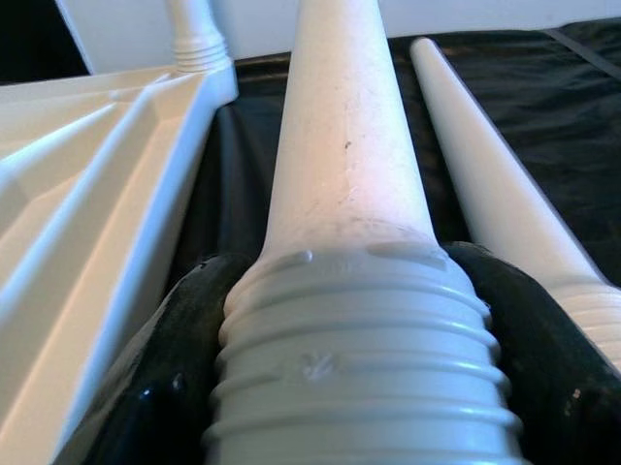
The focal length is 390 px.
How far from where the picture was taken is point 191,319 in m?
0.064

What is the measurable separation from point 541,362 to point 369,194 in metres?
0.040

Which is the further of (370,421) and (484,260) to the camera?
(484,260)

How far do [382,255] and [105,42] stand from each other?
516 millimetres

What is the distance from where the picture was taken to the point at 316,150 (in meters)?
0.085

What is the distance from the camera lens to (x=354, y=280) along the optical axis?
60 millimetres

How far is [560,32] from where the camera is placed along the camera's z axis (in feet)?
1.398

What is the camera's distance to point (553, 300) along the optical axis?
6.4 centimetres

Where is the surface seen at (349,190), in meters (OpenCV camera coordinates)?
(0.008, -0.008, 0.076)

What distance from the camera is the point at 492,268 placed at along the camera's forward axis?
0.236ft

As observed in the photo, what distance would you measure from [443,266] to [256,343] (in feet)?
0.108

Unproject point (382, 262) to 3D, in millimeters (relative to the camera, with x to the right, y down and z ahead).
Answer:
(12, 5, 62)

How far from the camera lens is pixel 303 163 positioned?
8.5cm

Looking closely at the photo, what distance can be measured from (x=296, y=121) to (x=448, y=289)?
5.7 cm

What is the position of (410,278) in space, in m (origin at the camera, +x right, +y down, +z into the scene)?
(0.016, 0.008, 0.060)

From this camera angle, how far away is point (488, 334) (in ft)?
0.198

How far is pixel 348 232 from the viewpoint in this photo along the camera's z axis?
0.069 meters

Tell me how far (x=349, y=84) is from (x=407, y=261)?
0.058m
